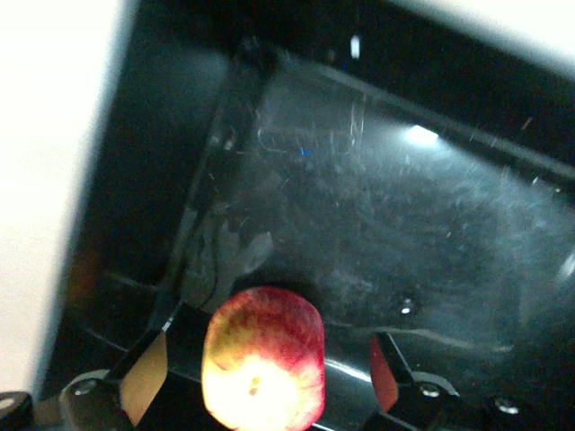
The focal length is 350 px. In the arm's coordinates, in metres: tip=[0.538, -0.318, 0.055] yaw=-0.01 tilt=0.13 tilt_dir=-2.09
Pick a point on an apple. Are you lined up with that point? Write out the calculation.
Apple: at (264, 350)
Going straight down, the gripper lands at: (268, 350)
Error right in the picture ≈ -0.002 m
Error up in the picture ≈ 0.000 m
Picture right, in the arm's axes = (cos(yaw), sin(yaw)) = (cos(-0.01), sin(-0.01)) = (1.000, -0.010)
Picture up, in the arm's axes = (-sin(yaw), cos(yaw)) = (0.010, 1.000)
Move = error right * picture right + error up * picture up = -0.002 * (1.000, -0.010) + 0.000 * (0.010, 1.000) = (-0.002, 0.000) m
Target = tip + move = (0.538, -0.318) + (-0.002, 0.000) = (0.536, -0.318) m
Length of the move = sqrt((-0.002)^2 + 0.000^2) = 0.002 m
Lined up (within 0.02 m)? 0.002 < 0.02, so yes
